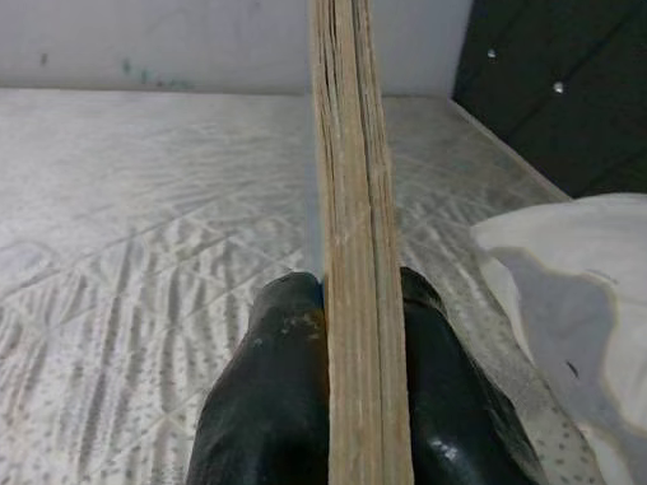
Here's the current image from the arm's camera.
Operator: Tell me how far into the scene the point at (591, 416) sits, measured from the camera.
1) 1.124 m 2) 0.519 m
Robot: 2
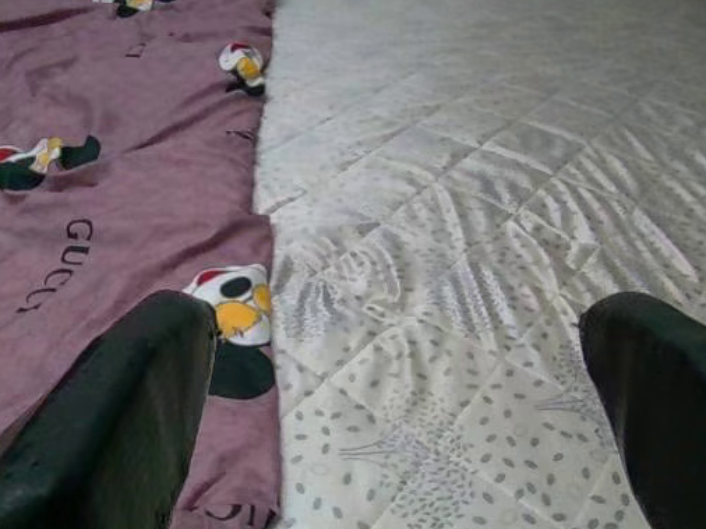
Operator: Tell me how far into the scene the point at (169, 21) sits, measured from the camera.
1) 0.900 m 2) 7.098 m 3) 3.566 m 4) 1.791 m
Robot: 1
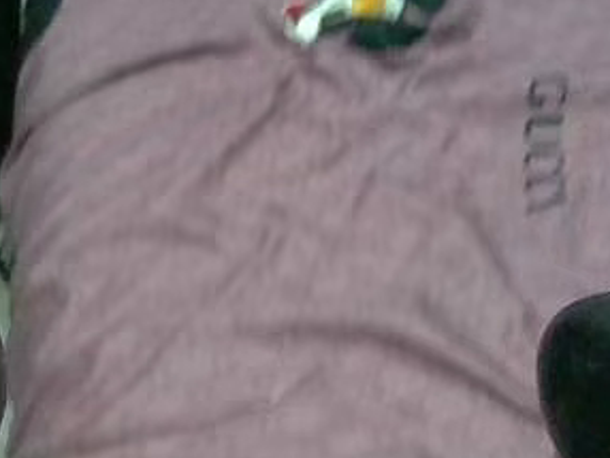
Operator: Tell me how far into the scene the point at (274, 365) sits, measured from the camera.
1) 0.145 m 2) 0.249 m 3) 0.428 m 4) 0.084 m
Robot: 3
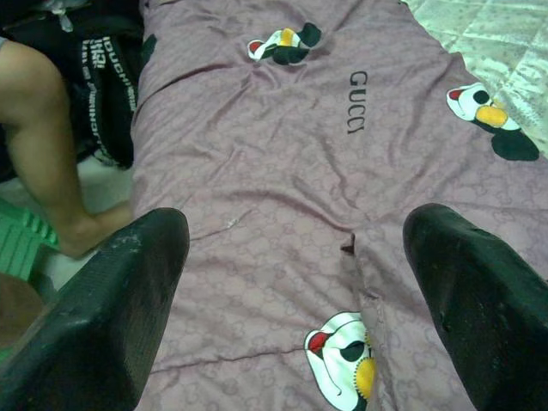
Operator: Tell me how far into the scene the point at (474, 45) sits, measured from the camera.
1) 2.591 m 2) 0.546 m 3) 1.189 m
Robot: 2
